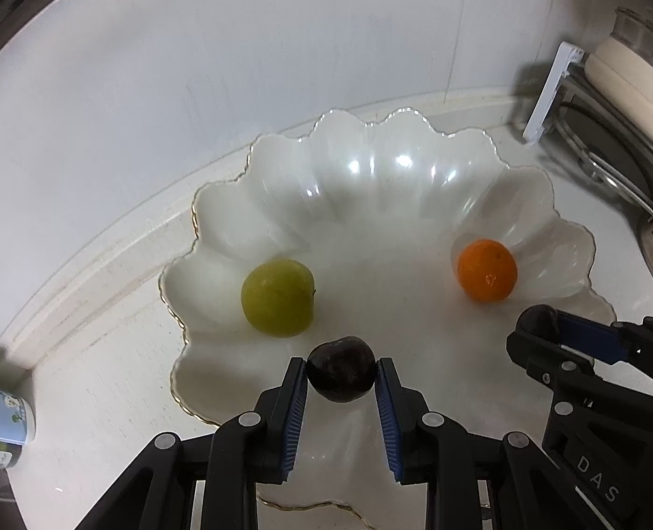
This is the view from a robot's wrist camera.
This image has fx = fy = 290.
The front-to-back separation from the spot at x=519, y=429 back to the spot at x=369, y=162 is 8.0 cm.
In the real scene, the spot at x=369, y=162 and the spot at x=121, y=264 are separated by 22.9 cm, point to point.
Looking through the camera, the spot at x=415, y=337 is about 18.4 cm away.
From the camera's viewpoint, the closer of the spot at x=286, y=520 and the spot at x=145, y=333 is the spot at x=286, y=520.
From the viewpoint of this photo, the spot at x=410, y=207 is 23.2 cm away.
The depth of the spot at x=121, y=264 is 20.5 cm.
